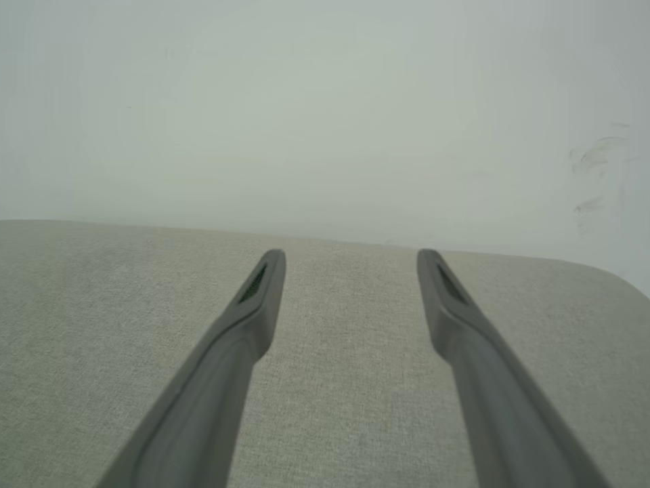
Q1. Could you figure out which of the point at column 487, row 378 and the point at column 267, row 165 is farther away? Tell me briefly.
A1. Looks like the point at column 267, row 165.

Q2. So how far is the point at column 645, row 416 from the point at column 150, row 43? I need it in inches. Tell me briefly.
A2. Approximately 31.8 inches.

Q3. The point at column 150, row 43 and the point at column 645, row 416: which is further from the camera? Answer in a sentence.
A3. It would be the point at column 150, row 43.

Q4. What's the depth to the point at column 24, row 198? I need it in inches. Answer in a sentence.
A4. The camera is 31.2 inches from the point at column 24, row 198.

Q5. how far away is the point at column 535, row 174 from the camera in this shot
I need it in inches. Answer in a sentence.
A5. That's 21.7 inches.

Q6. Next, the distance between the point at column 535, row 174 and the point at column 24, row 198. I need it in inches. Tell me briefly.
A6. Somewhere around 43.5 inches.

